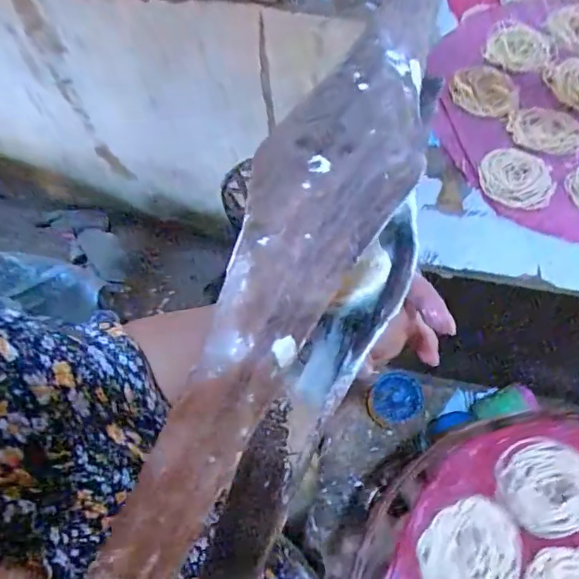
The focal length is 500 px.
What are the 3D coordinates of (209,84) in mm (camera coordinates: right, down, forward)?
(-183, -468, 1259)

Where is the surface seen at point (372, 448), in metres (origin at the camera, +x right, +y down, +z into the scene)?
(0.104, 0.200, 0.604)

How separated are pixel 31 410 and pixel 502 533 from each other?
34.3 cm

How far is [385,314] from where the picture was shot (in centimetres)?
23.7

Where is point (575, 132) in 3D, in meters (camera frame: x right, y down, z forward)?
(0.302, -0.162, 0.541)

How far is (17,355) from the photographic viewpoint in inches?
9.54

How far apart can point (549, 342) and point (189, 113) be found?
1120 mm

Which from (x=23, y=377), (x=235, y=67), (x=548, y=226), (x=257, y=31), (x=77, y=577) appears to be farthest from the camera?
(x=235, y=67)

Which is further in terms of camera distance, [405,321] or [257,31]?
[257,31]

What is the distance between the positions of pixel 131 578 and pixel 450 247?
41.5 centimetres

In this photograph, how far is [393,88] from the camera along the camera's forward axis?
0.693 feet

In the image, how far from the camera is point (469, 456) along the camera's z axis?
1.293 ft

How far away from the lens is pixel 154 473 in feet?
0.464

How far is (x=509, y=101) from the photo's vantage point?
1.851ft

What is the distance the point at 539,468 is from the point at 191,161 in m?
1.358

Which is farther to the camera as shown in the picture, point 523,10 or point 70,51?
point 70,51

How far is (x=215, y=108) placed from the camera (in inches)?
52.49

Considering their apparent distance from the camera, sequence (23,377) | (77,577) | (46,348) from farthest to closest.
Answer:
(46,348), (23,377), (77,577)

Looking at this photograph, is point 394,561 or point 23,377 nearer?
point 23,377

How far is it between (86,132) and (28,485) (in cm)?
142.7

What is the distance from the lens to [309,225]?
178 millimetres

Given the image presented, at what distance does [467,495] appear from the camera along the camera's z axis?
14.93 inches

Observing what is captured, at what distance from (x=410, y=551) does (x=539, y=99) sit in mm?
488
